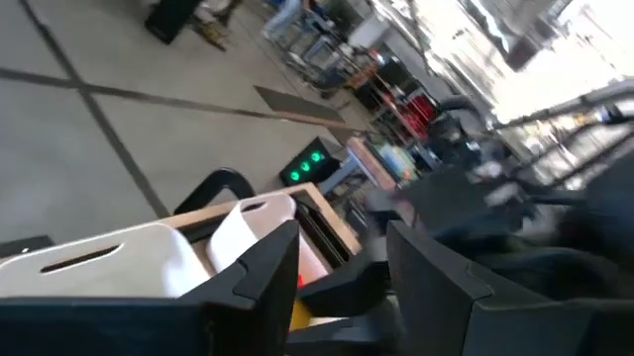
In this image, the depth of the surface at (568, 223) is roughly 16 cm.
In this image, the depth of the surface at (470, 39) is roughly 437 cm.
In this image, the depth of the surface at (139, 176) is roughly 158 cm.
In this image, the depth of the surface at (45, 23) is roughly 185 cm.
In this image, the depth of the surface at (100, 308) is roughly 3 cm.
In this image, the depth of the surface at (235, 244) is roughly 39 cm.
